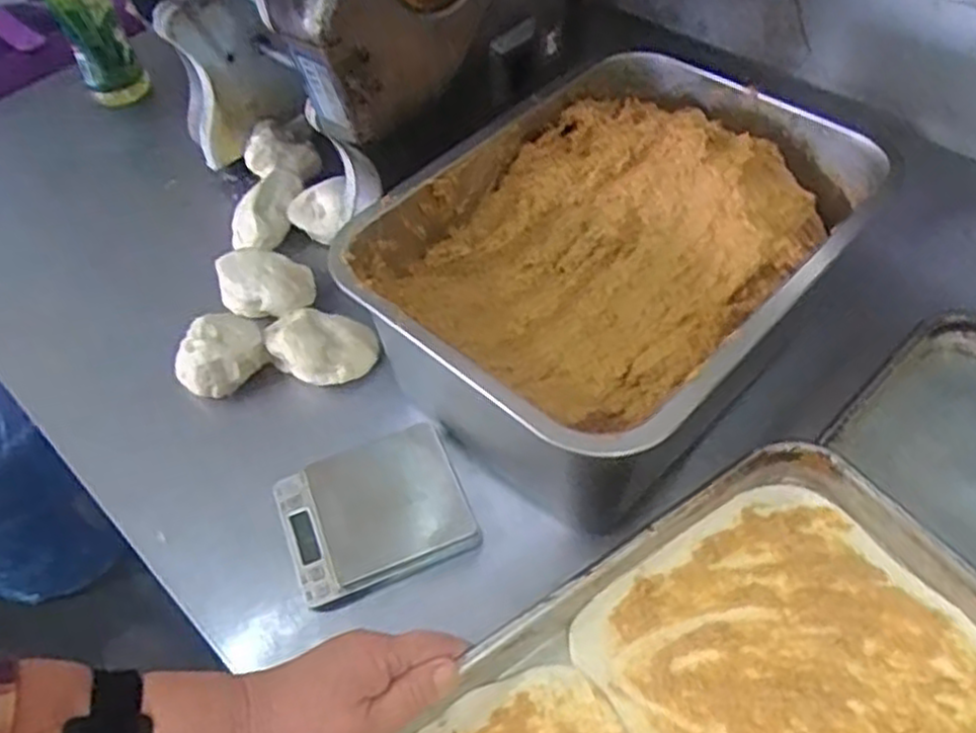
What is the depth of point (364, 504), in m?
0.538
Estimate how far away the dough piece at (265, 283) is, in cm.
67.9
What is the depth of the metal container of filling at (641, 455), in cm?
57.9
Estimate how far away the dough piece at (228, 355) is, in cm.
63.2
